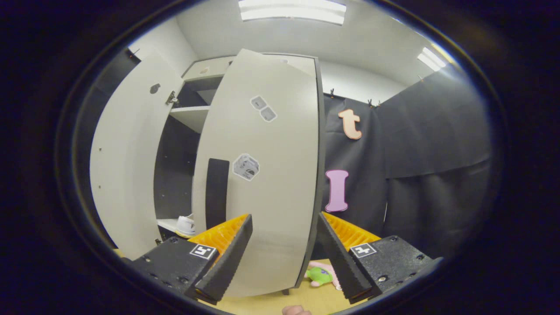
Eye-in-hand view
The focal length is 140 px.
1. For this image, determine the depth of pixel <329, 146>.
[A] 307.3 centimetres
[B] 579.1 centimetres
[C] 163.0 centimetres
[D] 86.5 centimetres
[D]
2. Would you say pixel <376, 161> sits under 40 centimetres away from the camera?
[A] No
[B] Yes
[A]
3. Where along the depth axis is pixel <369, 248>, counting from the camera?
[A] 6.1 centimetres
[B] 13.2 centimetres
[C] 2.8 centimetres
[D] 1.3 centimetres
[A]
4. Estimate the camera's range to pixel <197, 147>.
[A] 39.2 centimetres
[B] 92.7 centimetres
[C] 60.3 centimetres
[C]
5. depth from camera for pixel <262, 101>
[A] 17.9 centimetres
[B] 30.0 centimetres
[B]
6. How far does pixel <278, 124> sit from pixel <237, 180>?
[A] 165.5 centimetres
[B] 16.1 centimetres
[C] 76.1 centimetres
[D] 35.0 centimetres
[B]
